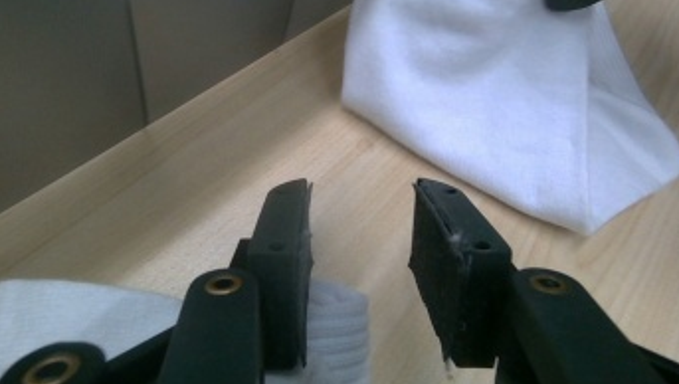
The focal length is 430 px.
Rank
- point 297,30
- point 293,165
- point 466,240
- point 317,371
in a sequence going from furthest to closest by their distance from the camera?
1. point 297,30
2. point 293,165
3. point 317,371
4. point 466,240

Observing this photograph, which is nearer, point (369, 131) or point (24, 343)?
point (24, 343)

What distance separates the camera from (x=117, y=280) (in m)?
0.107

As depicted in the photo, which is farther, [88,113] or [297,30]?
[297,30]

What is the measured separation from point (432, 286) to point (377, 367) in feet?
0.133

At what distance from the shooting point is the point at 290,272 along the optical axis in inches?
2.64

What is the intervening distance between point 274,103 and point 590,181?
12.0 centimetres

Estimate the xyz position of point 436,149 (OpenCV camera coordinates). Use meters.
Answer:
(0.033, -0.014, 0.147)

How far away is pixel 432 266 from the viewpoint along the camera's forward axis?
0.279 feet

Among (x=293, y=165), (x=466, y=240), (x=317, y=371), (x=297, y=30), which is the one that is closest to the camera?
(x=466, y=240)

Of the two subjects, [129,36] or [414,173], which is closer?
[129,36]

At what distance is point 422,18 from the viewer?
0.138m

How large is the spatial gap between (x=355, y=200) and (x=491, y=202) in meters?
0.050

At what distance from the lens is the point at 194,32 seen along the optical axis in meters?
0.113

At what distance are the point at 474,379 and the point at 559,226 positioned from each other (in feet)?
0.217

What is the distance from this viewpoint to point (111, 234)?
0.112 m

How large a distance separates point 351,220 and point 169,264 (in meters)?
0.054

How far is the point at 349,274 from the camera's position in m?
0.125

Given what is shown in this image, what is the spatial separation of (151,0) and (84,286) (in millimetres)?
67

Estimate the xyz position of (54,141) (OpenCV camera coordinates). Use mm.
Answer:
(-69, -12, 101)

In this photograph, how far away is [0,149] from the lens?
9.0cm

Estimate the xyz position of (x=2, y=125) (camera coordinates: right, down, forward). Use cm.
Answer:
(-7.0, -1.4, 8.5)

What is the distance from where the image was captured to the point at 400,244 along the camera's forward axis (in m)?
0.134
